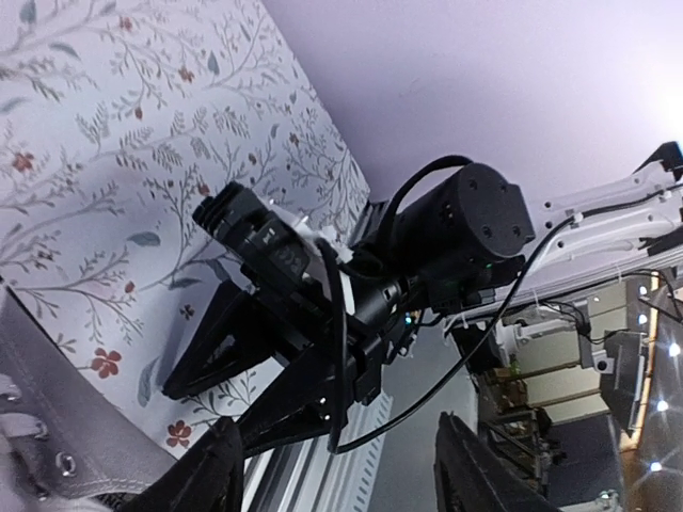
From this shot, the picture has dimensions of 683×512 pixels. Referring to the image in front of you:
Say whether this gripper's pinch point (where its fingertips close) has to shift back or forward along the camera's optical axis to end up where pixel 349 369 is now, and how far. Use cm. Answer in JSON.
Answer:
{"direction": "forward", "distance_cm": 7.8}

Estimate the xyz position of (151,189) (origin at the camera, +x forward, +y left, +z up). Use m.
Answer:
(0.226, 0.129, 0.042)

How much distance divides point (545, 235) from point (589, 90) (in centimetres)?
39.6

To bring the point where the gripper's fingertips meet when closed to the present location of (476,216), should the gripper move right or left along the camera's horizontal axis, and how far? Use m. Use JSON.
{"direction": "right", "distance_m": 0.071}

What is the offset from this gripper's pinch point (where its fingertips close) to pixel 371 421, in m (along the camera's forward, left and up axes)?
(0.279, -0.037, -0.138)

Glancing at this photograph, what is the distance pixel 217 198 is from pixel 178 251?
114 mm

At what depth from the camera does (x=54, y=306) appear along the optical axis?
0.15 m

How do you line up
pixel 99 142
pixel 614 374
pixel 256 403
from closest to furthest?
pixel 256 403
pixel 99 142
pixel 614 374

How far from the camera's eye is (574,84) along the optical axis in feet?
1.49

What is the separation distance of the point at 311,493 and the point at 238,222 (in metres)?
0.25

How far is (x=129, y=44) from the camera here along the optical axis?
0.23 m

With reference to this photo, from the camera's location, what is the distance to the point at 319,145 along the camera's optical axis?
1.549 ft

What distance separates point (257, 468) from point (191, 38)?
385 mm

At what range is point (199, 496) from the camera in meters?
0.06

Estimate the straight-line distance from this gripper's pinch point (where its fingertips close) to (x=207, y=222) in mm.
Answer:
93

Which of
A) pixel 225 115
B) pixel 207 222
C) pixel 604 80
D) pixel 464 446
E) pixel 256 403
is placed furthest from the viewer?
pixel 604 80

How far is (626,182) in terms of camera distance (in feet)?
0.80

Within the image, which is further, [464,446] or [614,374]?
[614,374]

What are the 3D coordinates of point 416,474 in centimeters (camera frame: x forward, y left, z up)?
(43.1, -10.8, -30.9)

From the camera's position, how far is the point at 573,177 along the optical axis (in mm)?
542

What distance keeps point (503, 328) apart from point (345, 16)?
1169 mm

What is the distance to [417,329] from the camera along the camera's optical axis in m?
0.55

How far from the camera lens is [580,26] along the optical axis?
397mm

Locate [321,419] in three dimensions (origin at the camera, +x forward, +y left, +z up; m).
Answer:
(0.189, 0.009, -0.095)

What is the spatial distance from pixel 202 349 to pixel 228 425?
0.12 m

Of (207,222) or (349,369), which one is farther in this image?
(349,369)
